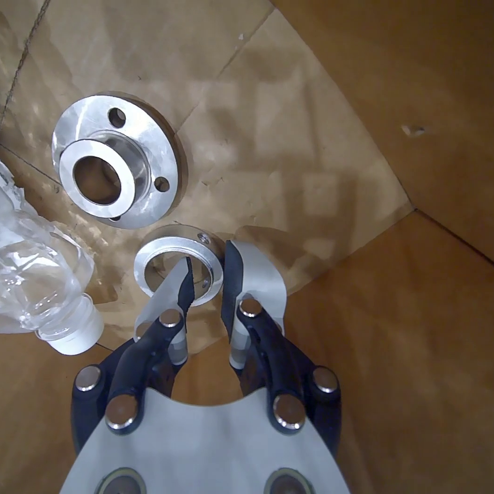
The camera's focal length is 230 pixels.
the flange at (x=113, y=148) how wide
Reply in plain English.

Somewhere near 5.7 centimetres.

